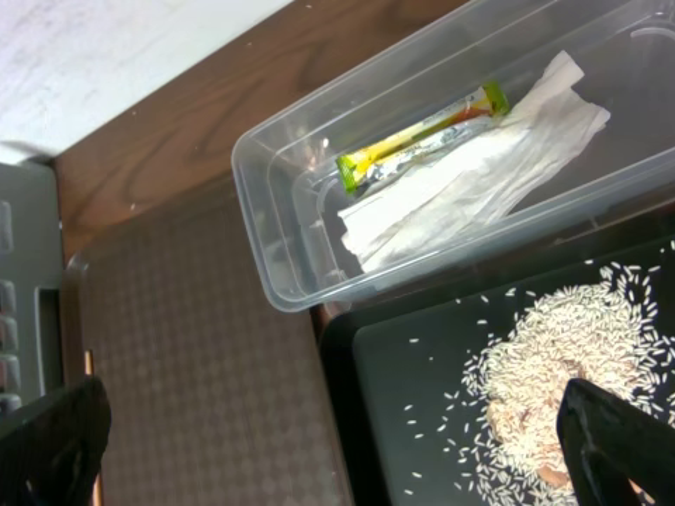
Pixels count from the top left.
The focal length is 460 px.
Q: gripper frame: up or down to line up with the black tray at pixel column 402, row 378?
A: Down.
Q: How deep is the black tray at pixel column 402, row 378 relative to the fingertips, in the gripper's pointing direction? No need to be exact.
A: 8 inches.
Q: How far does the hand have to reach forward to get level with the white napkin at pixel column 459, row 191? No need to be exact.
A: 10 inches.
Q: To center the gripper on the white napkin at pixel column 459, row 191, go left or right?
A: Right.
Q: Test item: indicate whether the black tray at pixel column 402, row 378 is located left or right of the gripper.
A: Right.
